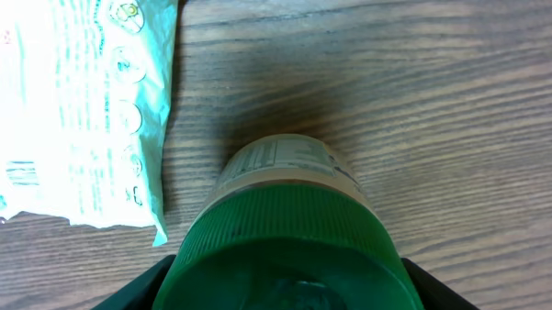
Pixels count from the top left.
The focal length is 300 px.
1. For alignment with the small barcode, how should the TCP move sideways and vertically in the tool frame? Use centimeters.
left by 10.8 centimetres, up by 2.0 centimetres
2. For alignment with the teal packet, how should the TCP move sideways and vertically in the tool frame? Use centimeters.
left by 7.1 centimetres, up by 6.5 centimetres
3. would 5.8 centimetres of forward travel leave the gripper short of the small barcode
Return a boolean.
false
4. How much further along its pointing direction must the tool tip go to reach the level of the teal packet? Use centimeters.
~3.8 centimetres
